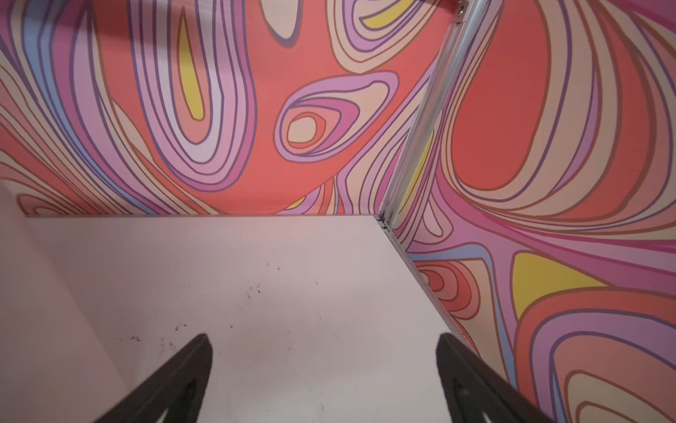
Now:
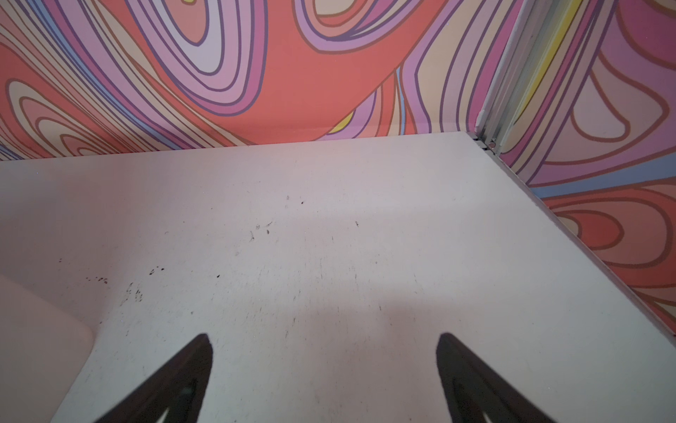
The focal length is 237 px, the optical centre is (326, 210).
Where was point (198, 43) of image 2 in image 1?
[196, 143]
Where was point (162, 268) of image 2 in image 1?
[184, 324]
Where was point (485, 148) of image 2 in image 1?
[383, 227]
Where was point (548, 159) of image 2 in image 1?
[415, 238]
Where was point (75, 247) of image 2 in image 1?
[94, 313]
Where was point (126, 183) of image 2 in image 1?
[120, 251]
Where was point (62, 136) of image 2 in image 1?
[21, 196]
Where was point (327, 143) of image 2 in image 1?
[288, 219]
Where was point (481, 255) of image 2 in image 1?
[383, 299]
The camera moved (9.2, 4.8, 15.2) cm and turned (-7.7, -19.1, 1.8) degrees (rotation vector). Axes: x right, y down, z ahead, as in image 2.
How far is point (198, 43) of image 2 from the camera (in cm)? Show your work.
In image 1: (196, 143)
Lens distortion: small, but non-square pixels can throw off triangulation
Estimated depth ≈ 34.4 cm
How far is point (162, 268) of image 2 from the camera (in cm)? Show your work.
In image 1: (184, 324)
Lens distortion: small, but non-square pixels can throw off triangulation
Estimated depth ≈ 23.2 cm
